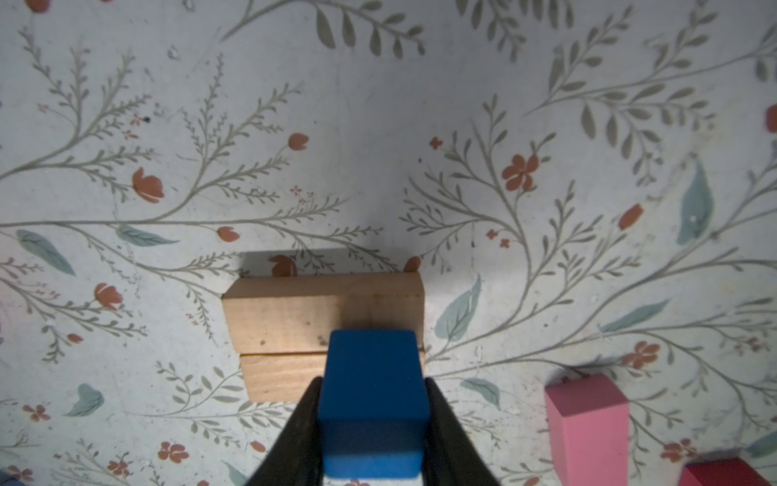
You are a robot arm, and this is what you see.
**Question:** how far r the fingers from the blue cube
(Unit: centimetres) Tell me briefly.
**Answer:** From the end effector fingertips to the blue cube it is 2.2 cm.

